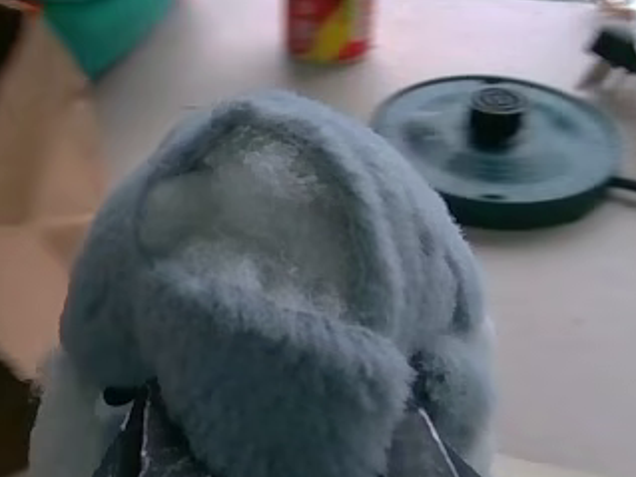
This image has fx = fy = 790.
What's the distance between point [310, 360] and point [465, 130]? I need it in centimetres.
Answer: about 34.9 cm
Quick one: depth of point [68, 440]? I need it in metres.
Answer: about 0.103 m
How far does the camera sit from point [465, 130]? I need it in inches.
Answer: about 15.9 in
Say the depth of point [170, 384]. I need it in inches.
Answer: about 3.0 in
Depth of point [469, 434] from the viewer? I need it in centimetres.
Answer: about 9.6 cm
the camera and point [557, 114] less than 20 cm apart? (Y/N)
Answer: N
